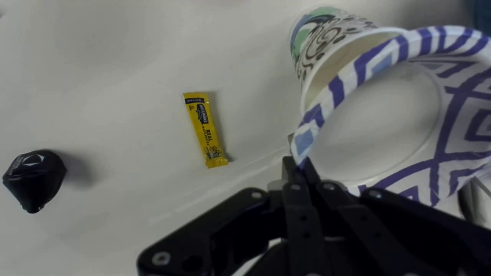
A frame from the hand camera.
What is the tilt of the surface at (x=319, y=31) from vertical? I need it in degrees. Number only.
9

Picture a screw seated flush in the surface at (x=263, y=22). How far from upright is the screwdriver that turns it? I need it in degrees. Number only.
0

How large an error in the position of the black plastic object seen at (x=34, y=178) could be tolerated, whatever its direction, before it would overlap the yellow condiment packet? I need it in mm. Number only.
162

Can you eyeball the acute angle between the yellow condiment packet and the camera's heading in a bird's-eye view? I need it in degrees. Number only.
6

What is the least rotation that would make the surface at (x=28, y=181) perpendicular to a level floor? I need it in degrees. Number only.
62

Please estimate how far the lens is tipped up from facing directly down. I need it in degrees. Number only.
39

